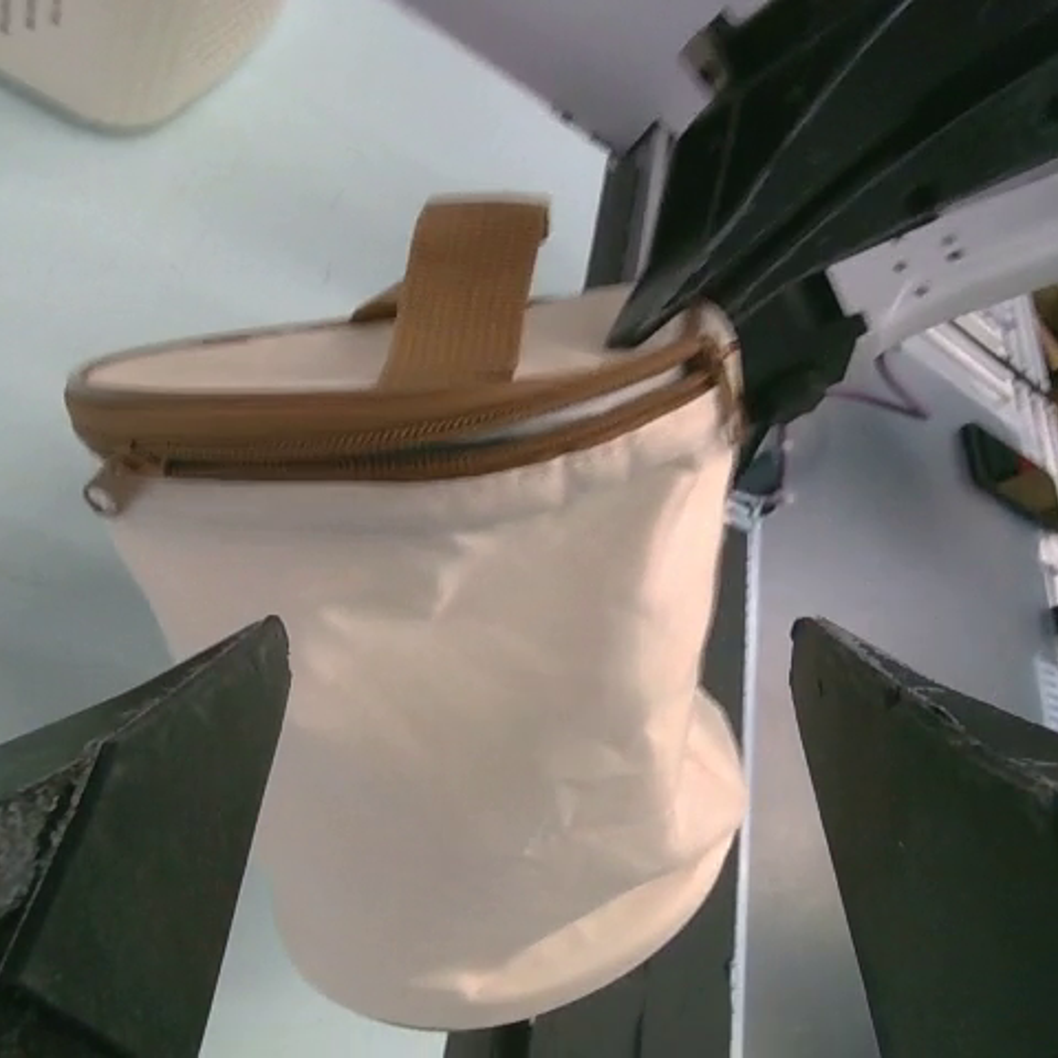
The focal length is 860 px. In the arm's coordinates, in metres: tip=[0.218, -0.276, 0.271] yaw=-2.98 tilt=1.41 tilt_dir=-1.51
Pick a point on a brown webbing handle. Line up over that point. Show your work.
Brown webbing handle: at (457, 307)
Spot straight below the gripper: (419, 710)
Gap right in the image ≈ -0.018 m, ignoring height (the point only appears right of the landing spot because of the viewpoint)
Gap up in the image ≈ 0.067 m
Image right, in the arm's axes = (cos(yaw), sin(yaw)) = (cos(-2.98), sin(-2.98)) = (-0.987, -0.161)
Image up, in the arm's axes = (-sin(yaw), cos(yaw)) = (0.161, -0.987)
Move = gap right × image right + gap up × image up = -0.018 × (-0.987, -0.161) + 0.067 × (0.161, -0.987) = (0.029, -0.063) m
New position = tip + move = (0.218, -0.276) + (0.029, -0.063) = (0.247, -0.339) m
Distance to move = √(0.029² + (-0.063)²) = 0.069 m
Already lined up (within 0.02 m)? 0.069 ≥ 0.02, so no
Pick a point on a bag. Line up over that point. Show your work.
Bag: at (466, 497)
Spot straight below the gripper: (419, 710)
Gap right in the image ≈ -0.009 m, ignoring height (the point only appears right of the landing spot because of the viewpoint)
Gap up in the image ≈ 0.030 m
Image right, in the arm's axes = (cos(yaw), sin(yaw)) = (cos(-2.98), sin(-2.98)) = (-0.987, -0.161)
Image up, in the arm's axes = (-sin(yaw), cos(yaw)) = (0.161, -0.987)
Move = gap right × image right + gap up × image up = -0.009 × (-0.987, -0.161) + 0.030 × (0.161, -0.987) = (0.014, -0.028) m
New position = tip + move = (0.218, -0.276) + (0.014, -0.028) = (0.232, -0.304) m
Distance to move = √(0.014² + (-0.028)²) = 0.031 m
Already lined up (within 0.02 m)? 0.031 ≥ 0.02, so no
